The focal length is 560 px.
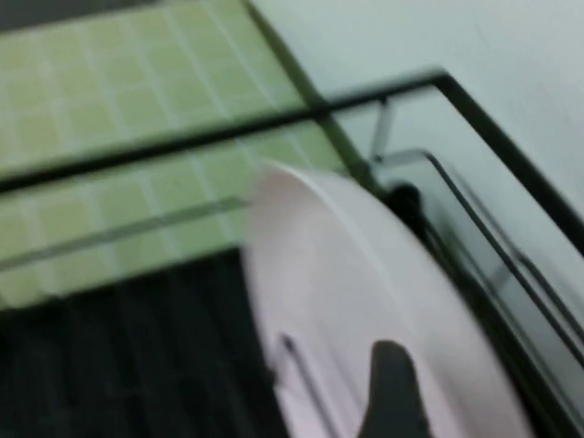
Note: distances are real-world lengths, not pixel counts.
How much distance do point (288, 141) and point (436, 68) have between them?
0.381ft

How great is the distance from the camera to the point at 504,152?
0.298 metres

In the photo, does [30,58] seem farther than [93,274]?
Yes

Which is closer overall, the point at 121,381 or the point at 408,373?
the point at 408,373

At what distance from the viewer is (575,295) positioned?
29.1 cm

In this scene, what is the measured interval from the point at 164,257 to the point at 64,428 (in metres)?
0.111

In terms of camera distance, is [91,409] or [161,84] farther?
[161,84]

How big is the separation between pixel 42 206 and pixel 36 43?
188 millimetres

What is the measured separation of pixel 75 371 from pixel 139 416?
0.152ft

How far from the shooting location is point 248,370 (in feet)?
1.008

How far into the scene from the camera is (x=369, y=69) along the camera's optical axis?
42.8cm

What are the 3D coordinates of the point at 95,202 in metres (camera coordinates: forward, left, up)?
(0.379, 0.132, 0.011)

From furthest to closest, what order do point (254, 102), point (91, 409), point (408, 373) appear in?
point (254, 102)
point (91, 409)
point (408, 373)

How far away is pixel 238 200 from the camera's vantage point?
378 mm

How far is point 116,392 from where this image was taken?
302 mm

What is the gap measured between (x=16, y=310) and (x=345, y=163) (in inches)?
9.27

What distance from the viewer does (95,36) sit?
19.96 inches

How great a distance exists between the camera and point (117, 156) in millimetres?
295

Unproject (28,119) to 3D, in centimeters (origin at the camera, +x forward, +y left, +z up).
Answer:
(43.7, 20.3, 7.6)

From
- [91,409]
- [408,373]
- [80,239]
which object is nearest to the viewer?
[408,373]

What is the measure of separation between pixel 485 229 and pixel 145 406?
0.218 metres

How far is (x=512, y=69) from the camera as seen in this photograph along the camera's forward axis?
0.961 ft

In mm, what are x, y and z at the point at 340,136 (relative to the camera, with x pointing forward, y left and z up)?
(420, -36, 62)
